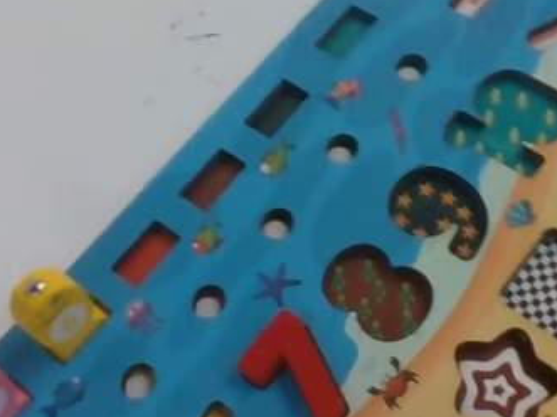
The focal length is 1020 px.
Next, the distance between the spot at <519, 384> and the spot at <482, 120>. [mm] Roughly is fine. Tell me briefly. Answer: ~102 mm
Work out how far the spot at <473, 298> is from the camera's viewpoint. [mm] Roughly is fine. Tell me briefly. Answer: Estimated at 343 mm.
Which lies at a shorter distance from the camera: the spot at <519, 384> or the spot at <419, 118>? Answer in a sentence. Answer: The spot at <519, 384> is the nearer one.
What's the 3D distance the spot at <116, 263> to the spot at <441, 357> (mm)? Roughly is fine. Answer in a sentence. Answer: It comes to 125 mm.
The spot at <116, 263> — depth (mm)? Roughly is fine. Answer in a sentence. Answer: It's 382 mm away.
